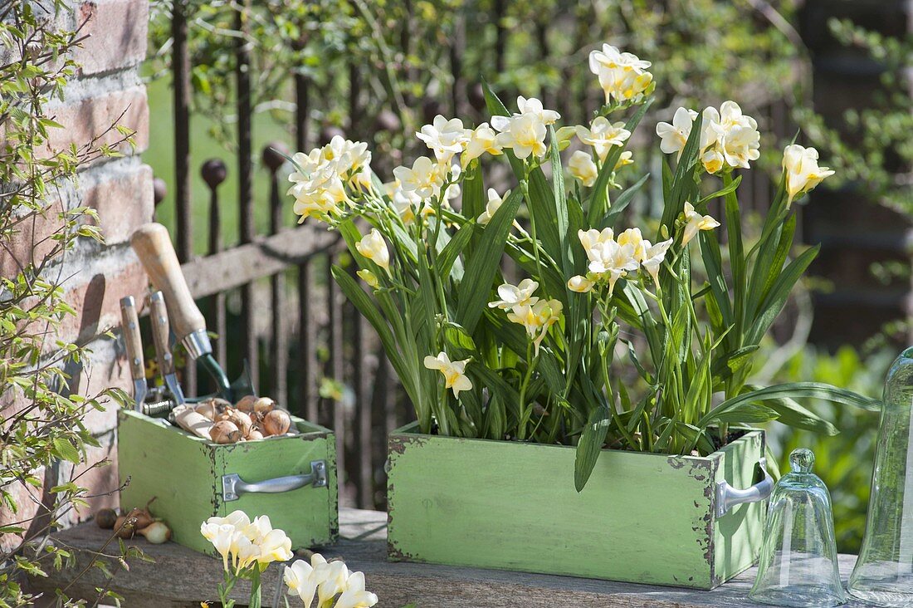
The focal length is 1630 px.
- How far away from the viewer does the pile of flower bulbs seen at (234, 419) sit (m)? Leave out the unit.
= 1.52
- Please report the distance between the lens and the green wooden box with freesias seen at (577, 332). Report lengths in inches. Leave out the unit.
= 57
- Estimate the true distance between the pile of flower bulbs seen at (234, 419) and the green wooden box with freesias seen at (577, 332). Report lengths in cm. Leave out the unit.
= 33
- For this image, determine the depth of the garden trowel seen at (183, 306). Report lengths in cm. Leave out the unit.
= 162
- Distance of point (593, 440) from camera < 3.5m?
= Yes.
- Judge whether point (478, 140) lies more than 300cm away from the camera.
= No.
